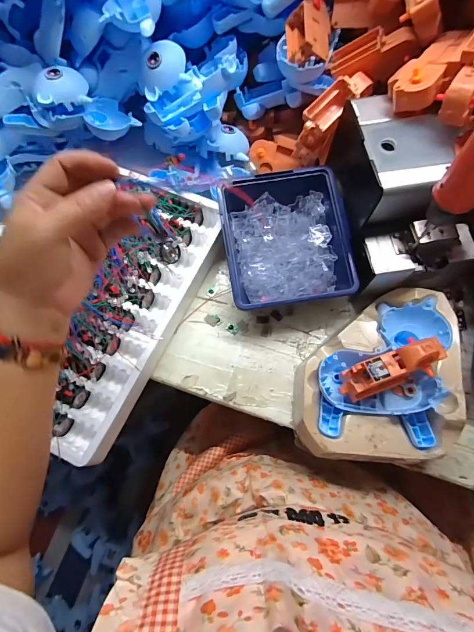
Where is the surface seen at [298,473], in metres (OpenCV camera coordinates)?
(0.070, 0.180, 0.393)

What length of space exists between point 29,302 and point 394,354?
0.31 meters

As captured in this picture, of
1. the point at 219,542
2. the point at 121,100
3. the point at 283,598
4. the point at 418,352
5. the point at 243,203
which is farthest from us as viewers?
the point at 121,100

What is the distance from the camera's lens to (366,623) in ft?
0.64

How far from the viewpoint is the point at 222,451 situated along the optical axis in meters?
0.46

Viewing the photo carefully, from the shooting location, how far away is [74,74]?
432 millimetres

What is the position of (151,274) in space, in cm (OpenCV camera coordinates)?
(-10.9, -5.3, 44.3)

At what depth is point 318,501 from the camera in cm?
35.0

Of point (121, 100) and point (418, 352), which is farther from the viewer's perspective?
point (121, 100)

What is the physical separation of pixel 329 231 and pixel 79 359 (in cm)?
33.1

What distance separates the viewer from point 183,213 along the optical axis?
46.2 cm

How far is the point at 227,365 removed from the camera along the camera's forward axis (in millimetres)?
418

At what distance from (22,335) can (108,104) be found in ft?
1.28

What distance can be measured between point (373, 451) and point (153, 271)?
0.33 m

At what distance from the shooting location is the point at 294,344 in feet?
1.40

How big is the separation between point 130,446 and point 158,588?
0.93 m

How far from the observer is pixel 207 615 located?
184 mm

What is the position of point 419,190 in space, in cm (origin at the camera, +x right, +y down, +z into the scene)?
(17.8, -12.2, 33.6)

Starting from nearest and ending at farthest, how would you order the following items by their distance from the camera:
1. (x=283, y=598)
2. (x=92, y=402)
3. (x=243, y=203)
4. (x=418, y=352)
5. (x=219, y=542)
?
(x=283, y=598) < (x=219, y=542) < (x=418, y=352) < (x=92, y=402) < (x=243, y=203)

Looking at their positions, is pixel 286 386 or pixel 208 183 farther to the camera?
pixel 208 183

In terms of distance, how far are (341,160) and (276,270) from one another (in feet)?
0.50

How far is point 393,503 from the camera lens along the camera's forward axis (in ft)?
1.24
